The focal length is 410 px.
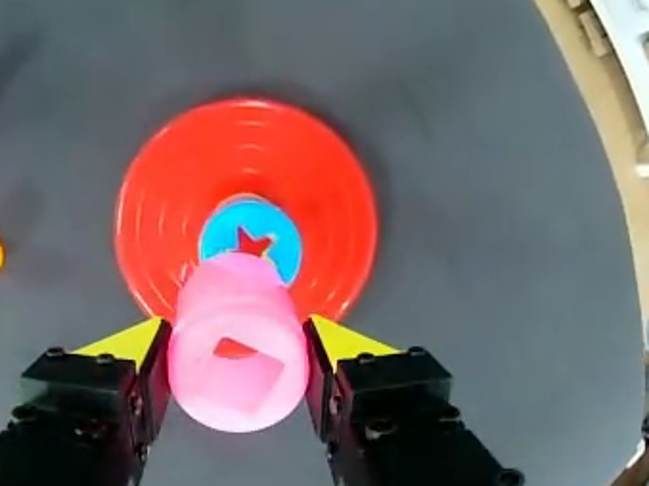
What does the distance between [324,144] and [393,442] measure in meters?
0.20

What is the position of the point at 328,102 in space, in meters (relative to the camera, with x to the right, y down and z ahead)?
(0.004, -0.095, 0.265)

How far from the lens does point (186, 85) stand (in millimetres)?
246

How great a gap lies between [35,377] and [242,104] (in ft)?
0.67

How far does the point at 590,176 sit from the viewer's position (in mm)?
315

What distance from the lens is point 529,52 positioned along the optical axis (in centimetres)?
29.1

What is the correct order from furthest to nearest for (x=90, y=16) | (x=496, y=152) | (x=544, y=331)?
(x=544, y=331) > (x=496, y=152) > (x=90, y=16)

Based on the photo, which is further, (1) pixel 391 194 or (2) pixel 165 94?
(1) pixel 391 194

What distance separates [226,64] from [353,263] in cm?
15.8

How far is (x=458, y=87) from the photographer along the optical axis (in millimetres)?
282

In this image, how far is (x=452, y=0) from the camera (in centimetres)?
27.4

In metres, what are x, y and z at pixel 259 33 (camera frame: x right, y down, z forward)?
(-0.042, -0.145, 0.251)

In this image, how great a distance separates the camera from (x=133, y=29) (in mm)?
234

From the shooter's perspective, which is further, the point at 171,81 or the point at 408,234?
the point at 408,234

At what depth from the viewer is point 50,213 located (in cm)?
23.8

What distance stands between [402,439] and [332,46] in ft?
0.84

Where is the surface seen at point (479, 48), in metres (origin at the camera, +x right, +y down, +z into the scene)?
(0.131, -0.148, 0.282)

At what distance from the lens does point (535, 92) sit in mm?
295

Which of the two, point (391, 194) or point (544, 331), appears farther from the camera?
point (544, 331)

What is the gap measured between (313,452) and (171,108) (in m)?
0.28

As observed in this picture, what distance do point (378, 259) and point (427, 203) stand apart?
0.176 ft

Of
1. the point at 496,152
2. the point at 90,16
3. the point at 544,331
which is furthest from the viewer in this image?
the point at 544,331

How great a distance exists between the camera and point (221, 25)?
245 millimetres
